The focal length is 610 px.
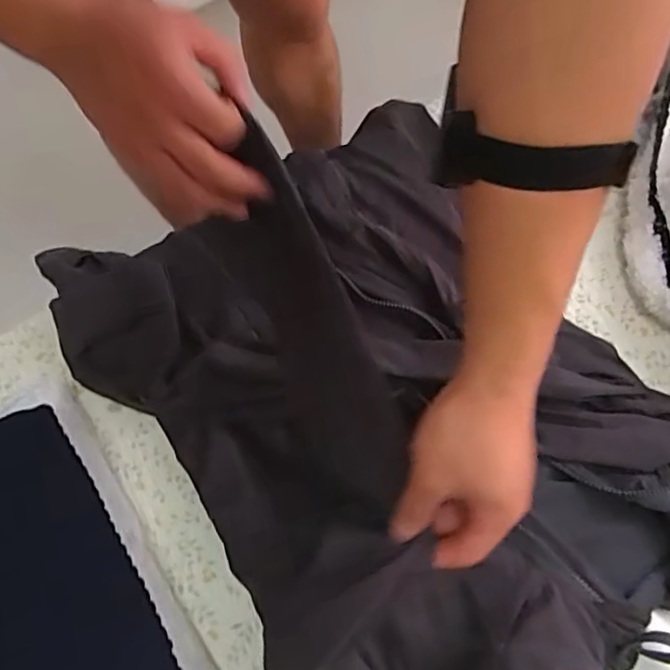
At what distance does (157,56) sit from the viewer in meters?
0.37

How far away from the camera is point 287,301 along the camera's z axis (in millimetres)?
415

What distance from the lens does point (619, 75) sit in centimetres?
24.7

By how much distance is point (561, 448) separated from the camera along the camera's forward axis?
46.0cm

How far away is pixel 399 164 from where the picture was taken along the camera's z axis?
595 mm

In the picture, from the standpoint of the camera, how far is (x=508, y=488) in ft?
1.11

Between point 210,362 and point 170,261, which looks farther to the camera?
point 170,261

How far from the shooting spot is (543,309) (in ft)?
0.98

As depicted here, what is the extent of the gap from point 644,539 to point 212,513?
32.3 cm

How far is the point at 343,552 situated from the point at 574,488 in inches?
7.12

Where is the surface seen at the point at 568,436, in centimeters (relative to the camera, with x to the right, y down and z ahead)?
(18.2, 7.9, 46.1)

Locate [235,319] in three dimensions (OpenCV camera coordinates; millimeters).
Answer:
(-85, -13, 532)

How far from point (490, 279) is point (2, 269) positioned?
1352mm

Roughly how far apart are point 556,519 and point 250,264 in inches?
13.10

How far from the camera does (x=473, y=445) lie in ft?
1.08

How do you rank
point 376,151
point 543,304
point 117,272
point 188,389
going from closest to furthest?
point 543,304 < point 188,389 < point 117,272 < point 376,151

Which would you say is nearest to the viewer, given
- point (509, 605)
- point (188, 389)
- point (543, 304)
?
point (543, 304)

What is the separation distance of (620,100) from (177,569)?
1.448ft

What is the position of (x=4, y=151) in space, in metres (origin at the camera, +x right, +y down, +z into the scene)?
(-0.734, -0.410, 1.415)

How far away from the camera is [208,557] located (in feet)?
1.60

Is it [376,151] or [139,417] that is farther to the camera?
[376,151]

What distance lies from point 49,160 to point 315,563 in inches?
53.15

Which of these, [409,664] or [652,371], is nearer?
[409,664]
